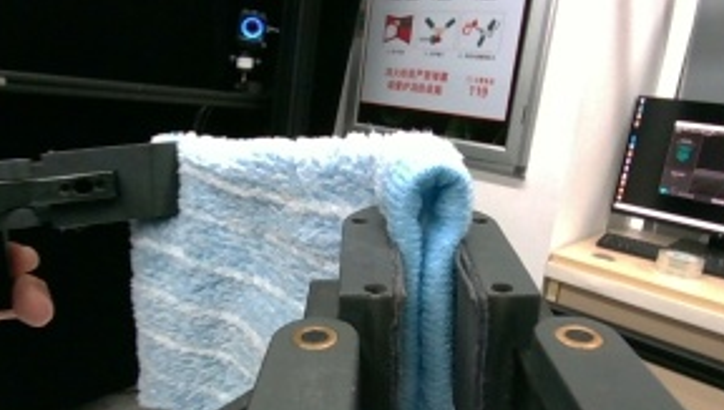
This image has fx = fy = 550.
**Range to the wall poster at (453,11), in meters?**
1.479 meters.

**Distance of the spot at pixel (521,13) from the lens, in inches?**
53.5 inches.

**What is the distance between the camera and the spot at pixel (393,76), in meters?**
1.630 meters.

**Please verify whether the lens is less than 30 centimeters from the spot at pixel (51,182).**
Yes.

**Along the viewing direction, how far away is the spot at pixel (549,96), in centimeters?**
134.2 centimeters.

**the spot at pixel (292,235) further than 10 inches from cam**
No.

